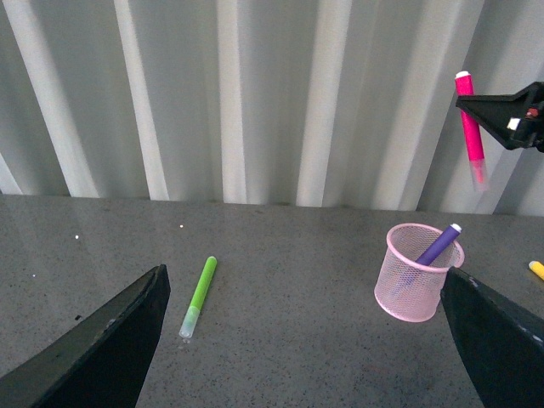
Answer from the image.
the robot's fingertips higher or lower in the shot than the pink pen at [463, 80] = Lower
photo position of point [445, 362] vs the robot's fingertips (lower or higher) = Lower
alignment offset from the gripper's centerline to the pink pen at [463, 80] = Right: 18.6 centimetres and up: 1.2 centimetres
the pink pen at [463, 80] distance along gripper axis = 28.3 centimetres
